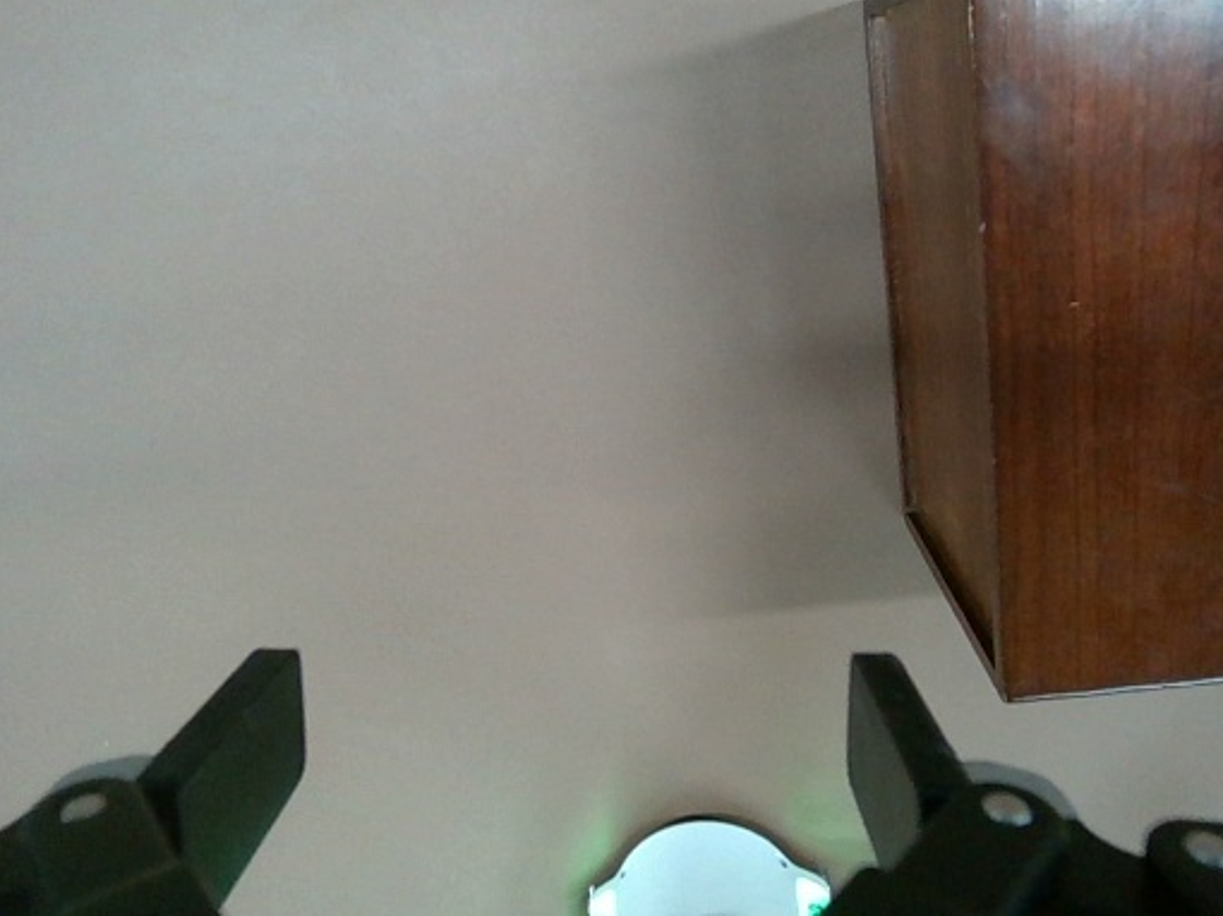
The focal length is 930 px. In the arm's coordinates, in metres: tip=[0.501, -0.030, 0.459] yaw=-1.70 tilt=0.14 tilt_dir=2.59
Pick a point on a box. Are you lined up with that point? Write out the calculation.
Box: pixel (1135, 113)
Going straight down, the gripper lands at: (658, 293)
Error right in the picture ~ 0.201 m
Error up in the picture ~ 0.106 m
Picture right, in the arm's axes = (cos(yaw), sin(yaw)) = (cos(-1.70), sin(-1.70)) = (-0.129, -0.992)
Picture up, in the arm's axes = (-sin(yaw), cos(yaw)) = (0.992, -0.129)
Move = error right * picture right + error up * picture up = 0.201 * (-0.129, -0.992) + 0.106 * (0.992, -0.129) = (0.079, -0.213) m
New position = tip + move = (0.501, -0.030) + (0.079, -0.213) = (0.580, -0.243) m
Distance to move = sqrt(0.079**2 + (-0.213)**2) = 0.227 m
Lined up (within 0.02 m)? 0.227 >= 0.02, so no
